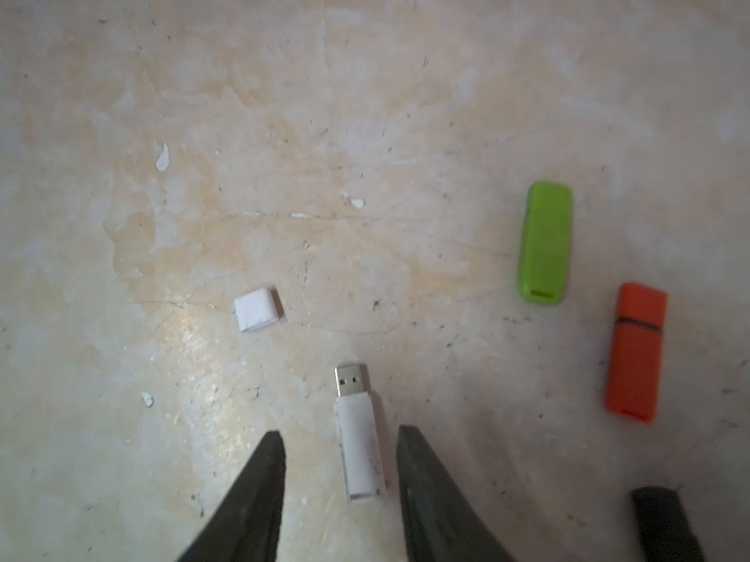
Q1. For the long white usb drive at pixel <361, 455> to reach the location of the small white block at pixel <255, 307>, what distances along the camera's left/right, up/down and forward/back are needed?
A1. left by 2.0 inches / up by 2.4 inches / forward by 0.6 inches

Q2. Is the width of the small white block at pixel <255, 307> larger than 1.5 inches?
A2. nope

Q3. Please say whether the long white usb drive is too wide for gripper fingers that open to 1.3 inches.
A3. nope

